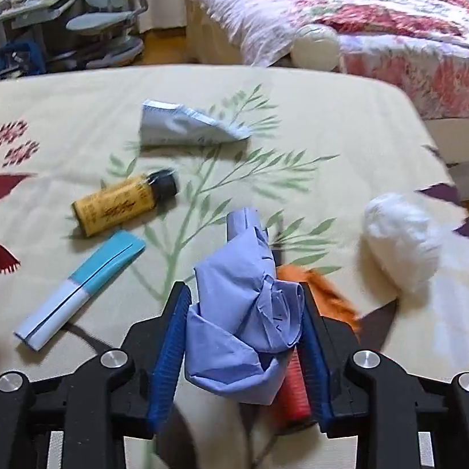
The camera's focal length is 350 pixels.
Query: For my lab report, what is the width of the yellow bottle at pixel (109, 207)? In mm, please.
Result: Approximately 23 mm
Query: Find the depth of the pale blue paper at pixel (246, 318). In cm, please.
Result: Approximately 10.6 cm
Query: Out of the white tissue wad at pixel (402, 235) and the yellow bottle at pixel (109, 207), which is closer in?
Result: The white tissue wad
